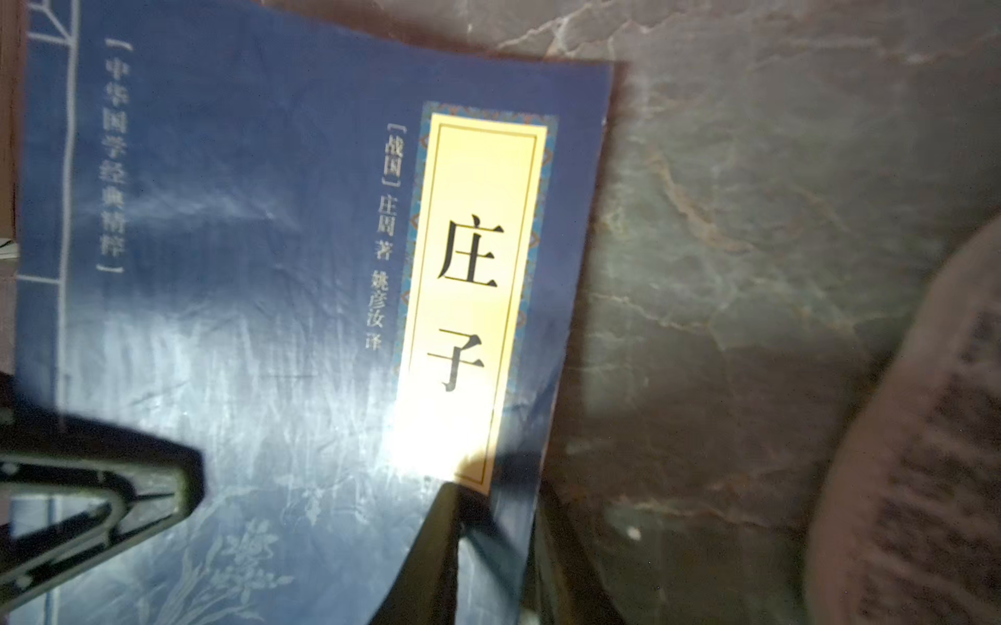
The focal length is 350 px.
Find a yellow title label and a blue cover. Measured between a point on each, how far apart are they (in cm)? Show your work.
Yellow title label: pixel (485, 157), depth ≈ 8.7 cm
Blue cover: pixel (193, 287), depth ≈ 9.3 cm
Difference across the image ≈ 8.3 cm
Depth difference = 9.3 - 8.7 = 0.6 cm
Distance = √(difference across the image² + depth difference²) = √(8.3² + 0.6²) = 8.3 cm
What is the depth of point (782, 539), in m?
0.078
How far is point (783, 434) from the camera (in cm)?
7.8
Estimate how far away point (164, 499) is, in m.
0.092
